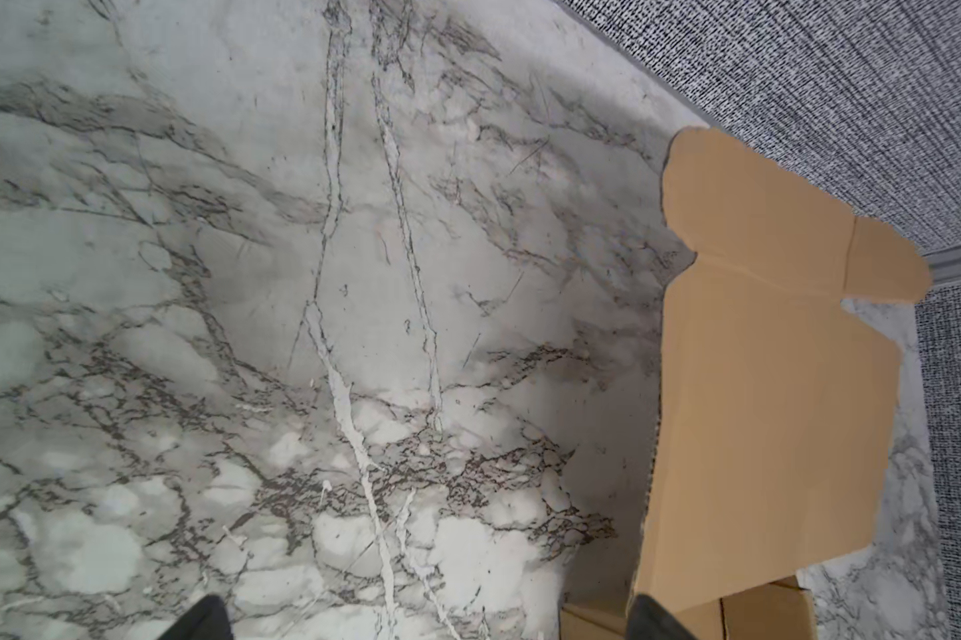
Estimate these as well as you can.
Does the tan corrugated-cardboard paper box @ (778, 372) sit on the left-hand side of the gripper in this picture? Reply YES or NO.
NO
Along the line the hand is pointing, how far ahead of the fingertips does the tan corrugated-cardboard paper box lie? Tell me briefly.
121 mm in the pointing direction.
